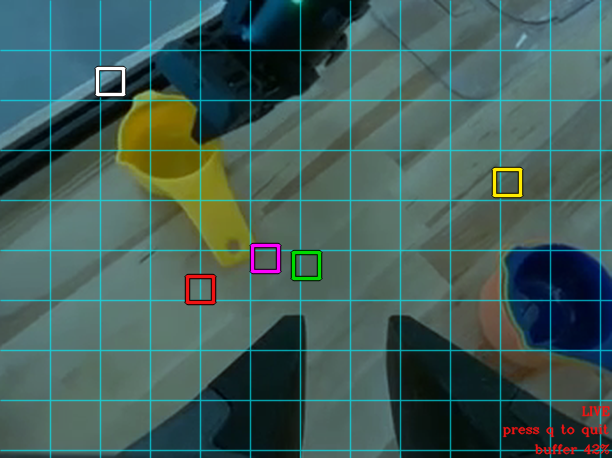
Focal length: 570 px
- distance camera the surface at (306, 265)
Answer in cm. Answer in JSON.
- {"value_cm": 42.8}
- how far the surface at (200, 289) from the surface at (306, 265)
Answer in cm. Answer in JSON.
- {"value_cm": 8.0}
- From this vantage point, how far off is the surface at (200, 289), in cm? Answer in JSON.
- {"value_cm": 41.1}
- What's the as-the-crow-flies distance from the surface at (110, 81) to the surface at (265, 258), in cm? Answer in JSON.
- {"value_cm": 18.8}
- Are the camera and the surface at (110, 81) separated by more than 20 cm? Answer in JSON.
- {"value": true}
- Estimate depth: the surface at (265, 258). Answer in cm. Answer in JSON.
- {"value_cm": 42.7}
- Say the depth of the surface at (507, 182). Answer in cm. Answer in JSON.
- {"value_cm": 47.9}
